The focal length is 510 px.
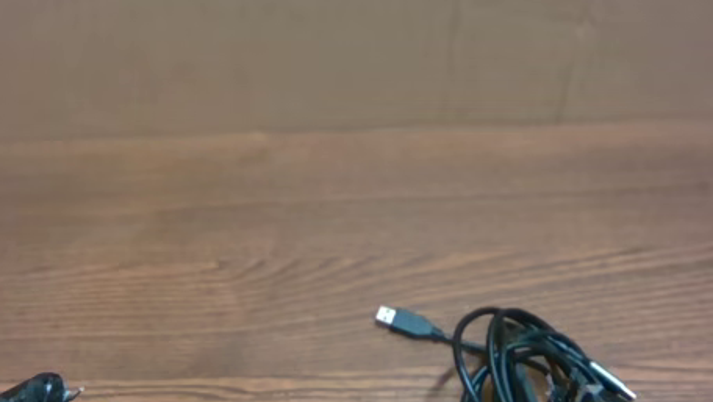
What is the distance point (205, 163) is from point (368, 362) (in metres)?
0.328

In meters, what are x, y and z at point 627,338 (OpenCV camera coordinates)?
(0.190, 0.097, 0.366)

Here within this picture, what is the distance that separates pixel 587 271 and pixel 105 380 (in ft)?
1.235

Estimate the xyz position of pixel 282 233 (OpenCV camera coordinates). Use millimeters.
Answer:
(-69, 30, 462)

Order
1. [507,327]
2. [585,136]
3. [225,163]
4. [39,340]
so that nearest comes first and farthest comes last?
1. [507,327]
2. [39,340]
3. [225,163]
4. [585,136]

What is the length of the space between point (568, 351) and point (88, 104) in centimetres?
58.5

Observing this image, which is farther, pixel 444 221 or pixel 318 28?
pixel 318 28

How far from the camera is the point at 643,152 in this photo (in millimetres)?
597

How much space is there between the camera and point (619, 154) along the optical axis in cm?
59.6

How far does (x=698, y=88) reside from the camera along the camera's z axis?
0.665 metres

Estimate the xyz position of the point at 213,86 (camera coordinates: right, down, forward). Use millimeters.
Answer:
(-174, -138, 611)

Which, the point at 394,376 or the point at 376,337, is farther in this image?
the point at 376,337

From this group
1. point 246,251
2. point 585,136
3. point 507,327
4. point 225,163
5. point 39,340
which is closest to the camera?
point 507,327

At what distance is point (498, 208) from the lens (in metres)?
0.500

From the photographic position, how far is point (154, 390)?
1.052ft

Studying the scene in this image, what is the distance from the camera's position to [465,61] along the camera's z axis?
0.622 meters

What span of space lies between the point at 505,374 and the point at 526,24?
0.451m

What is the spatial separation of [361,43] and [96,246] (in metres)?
0.364

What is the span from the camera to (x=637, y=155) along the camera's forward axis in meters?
0.593

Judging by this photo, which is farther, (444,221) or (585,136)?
(585,136)

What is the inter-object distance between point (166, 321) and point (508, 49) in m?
0.487

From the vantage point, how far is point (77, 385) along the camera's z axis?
0.321 metres

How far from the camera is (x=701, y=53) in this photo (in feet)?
2.106
